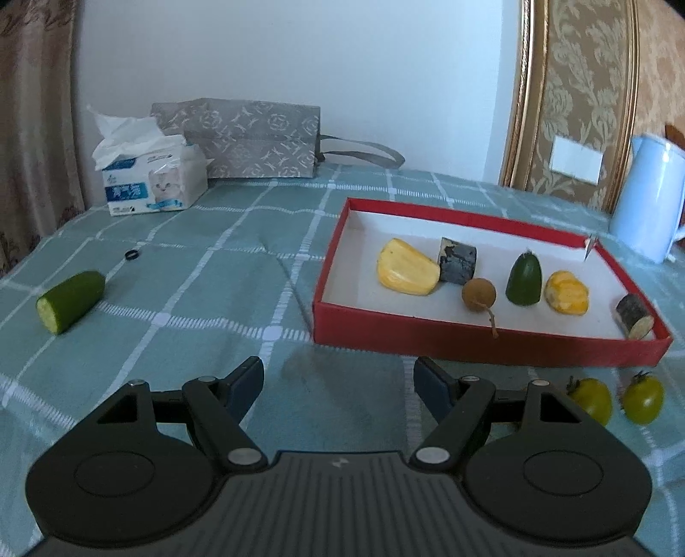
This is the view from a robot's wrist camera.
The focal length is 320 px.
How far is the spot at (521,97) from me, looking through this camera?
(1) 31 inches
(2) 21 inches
2
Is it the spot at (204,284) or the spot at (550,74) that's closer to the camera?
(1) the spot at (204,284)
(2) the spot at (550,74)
1
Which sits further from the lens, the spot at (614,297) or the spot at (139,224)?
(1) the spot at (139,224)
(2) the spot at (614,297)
1
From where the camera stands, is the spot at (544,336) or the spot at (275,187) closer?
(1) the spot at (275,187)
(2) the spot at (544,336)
2
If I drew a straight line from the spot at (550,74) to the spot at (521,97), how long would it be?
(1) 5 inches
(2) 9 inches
1
